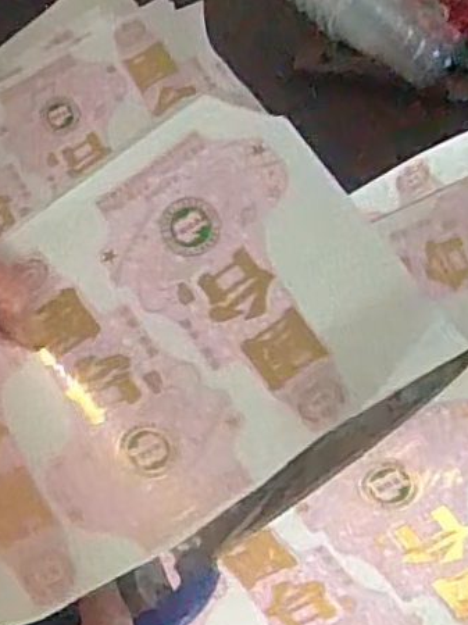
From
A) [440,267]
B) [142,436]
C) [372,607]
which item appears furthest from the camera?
[440,267]

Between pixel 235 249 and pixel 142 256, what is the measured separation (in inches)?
1.77

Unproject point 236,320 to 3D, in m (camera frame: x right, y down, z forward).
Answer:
(0.001, 0.003, 0.399)

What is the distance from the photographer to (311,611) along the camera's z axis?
1.456 feet

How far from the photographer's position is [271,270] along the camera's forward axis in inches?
15.77

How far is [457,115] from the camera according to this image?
573 mm

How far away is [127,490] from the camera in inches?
14.29

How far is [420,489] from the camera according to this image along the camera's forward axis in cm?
40.6

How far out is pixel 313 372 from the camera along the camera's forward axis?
39.6cm

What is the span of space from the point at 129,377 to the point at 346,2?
31.3cm

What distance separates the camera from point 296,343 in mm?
399

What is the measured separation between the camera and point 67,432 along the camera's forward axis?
1.203ft

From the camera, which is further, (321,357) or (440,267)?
(440,267)

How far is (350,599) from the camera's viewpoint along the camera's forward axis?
43.9cm

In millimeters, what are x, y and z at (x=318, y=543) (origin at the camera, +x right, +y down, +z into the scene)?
(40, 111, 422)

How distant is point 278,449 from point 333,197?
120 millimetres

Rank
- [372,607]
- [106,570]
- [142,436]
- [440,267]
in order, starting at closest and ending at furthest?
[106,570], [142,436], [372,607], [440,267]

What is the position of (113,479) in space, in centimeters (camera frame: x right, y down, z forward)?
(-5.3, 7.2, 36.4)

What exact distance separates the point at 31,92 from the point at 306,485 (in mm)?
346

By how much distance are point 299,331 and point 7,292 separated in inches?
5.40

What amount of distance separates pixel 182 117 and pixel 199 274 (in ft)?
0.253

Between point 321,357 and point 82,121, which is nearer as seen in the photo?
point 321,357

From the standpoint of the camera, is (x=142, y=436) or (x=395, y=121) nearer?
(x=142, y=436)
